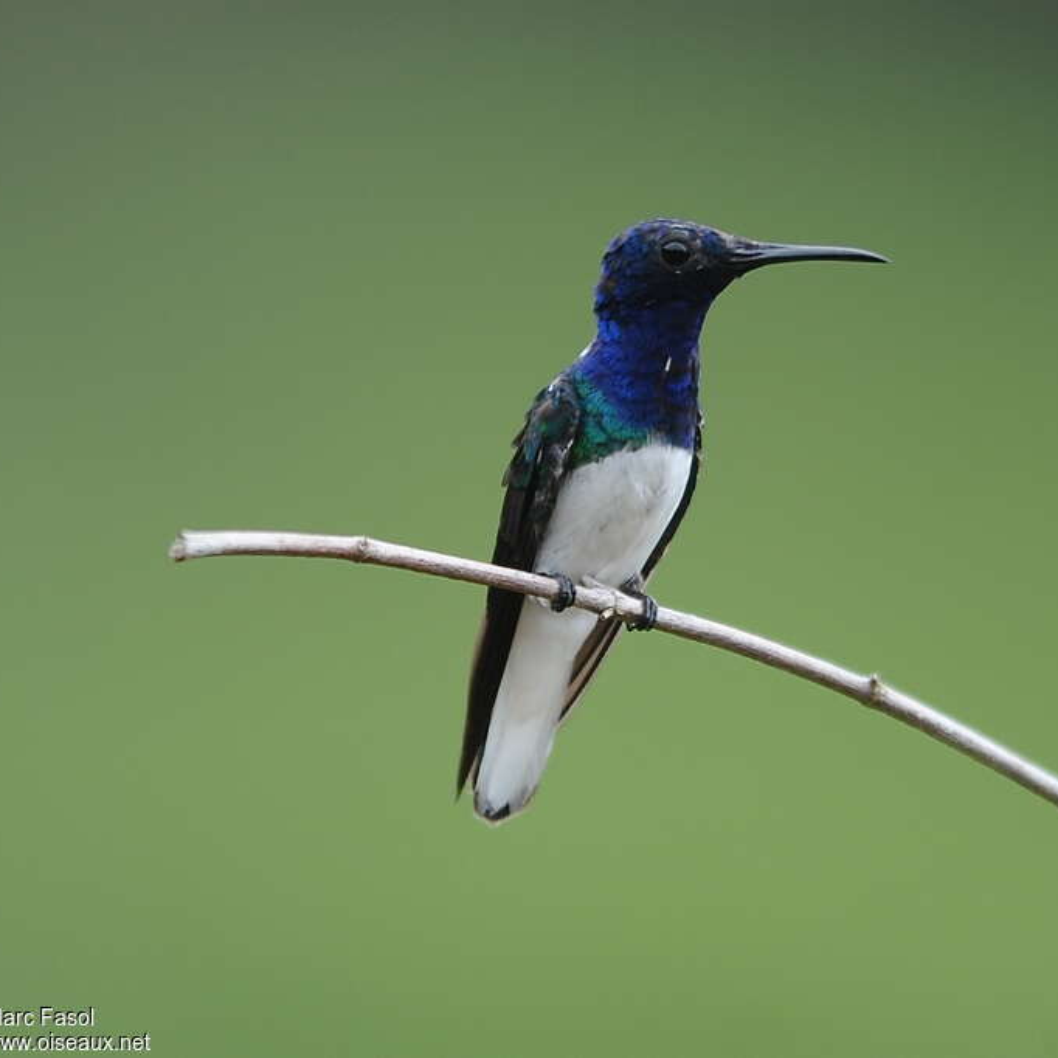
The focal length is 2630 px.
Operator: Give me the width of the hummingbird, please.
A) 1.3 cm
B) 2.5 cm
Robot: B
Operator: Checking: how far is the hummingbird from my camera right now?
A) 6.5 cm
B) 20.7 cm
C) 37.1 cm
D) 11.6 cm
Robot: C
